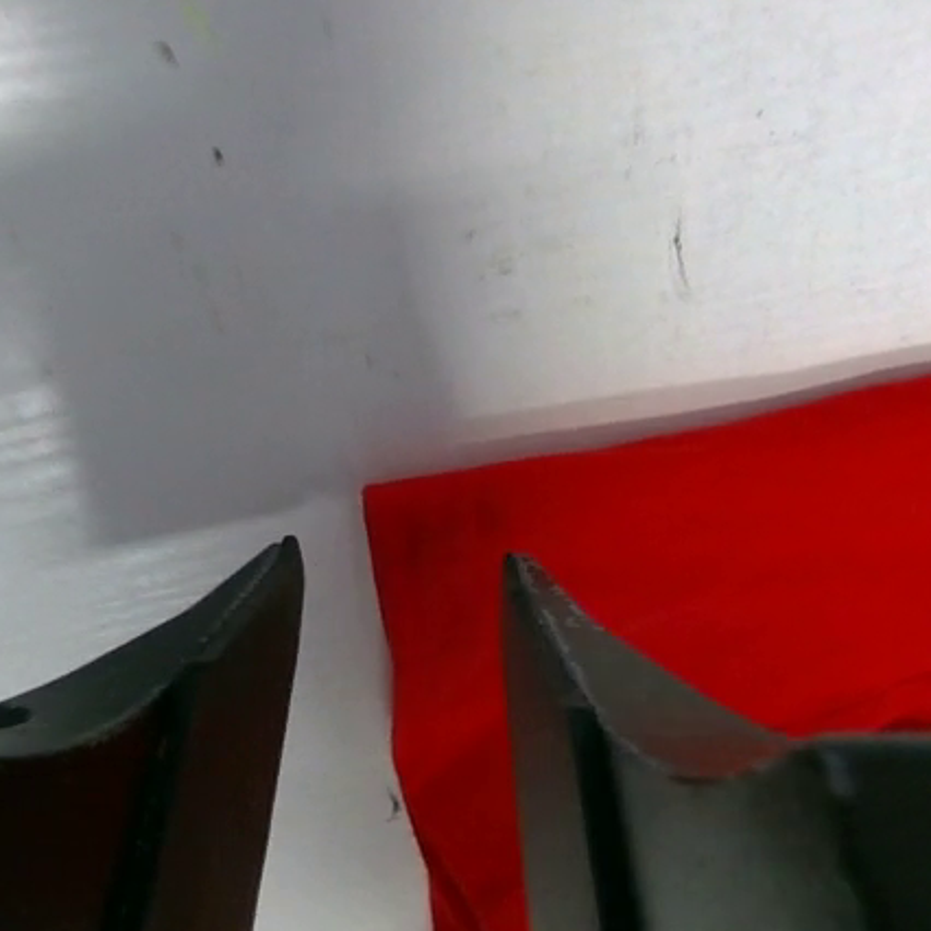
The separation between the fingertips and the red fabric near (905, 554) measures 15 cm.
